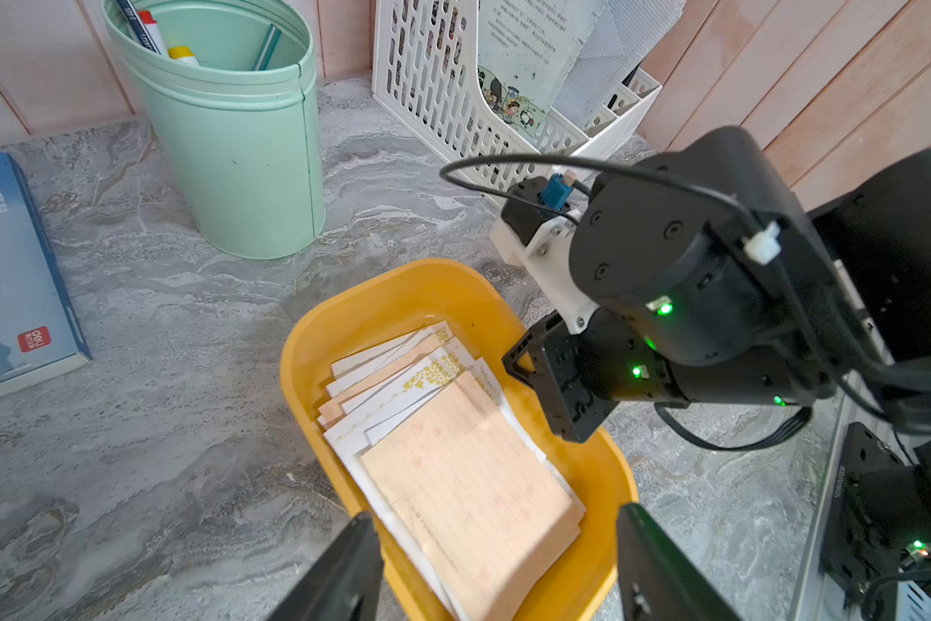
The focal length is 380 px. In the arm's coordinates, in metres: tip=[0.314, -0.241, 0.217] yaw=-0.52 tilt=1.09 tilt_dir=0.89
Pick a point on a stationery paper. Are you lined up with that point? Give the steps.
Stationery paper: pixel (471, 476)
Where the gripper would land if lowered vertically: (414, 559)
Offset right in the image ≈ 0.036 m
Offset up in the image ≈ 0.050 m
Image right, in the arm's axes = (cos(yaw), sin(yaw)) = (cos(-0.52), sin(-0.52)) = (0.868, -0.497)
Image up, in the arm's axes = (-sin(yaw), cos(yaw)) = (0.497, 0.868)
Move = offset right * image right + offset up * image up = 0.036 * (0.868, -0.497) + 0.050 * (0.497, 0.868) = (0.056, 0.026) m
Target = tip + move = (0.314, -0.241) + (0.056, 0.026) = (0.370, -0.215) m
Length of the move = sqrt(0.056^2 + 0.026^2) = 0.062 m
Lined up (within 0.02 m)? 0.062 >= 0.02, so no
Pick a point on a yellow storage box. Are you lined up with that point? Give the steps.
Yellow storage box: pixel (376, 295)
Where the gripper would land if lowered vertically: (414, 559)
Offset right in the image ≈ -0.051 m
Offset up in the image ≈ 0.153 m
Image right, in the arm's axes = (cos(yaw), sin(yaw)) = (cos(-0.52), sin(-0.52)) = (0.868, -0.497)
Image up, in the arm's axes = (-sin(yaw), cos(yaw)) = (0.497, 0.868)
Move = offset right * image right + offset up * image up = -0.051 * (0.868, -0.497) + 0.153 * (0.497, 0.868) = (0.032, 0.158) m
Target = tip + move = (0.314, -0.241) + (0.032, 0.158) = (0.346, -0.083) m
Length of the move = sqrt(0.032^2 + 0.158^2) = 0.161 m
Lined up (within 0.02 m)? 0.161 >= 0.02, so no
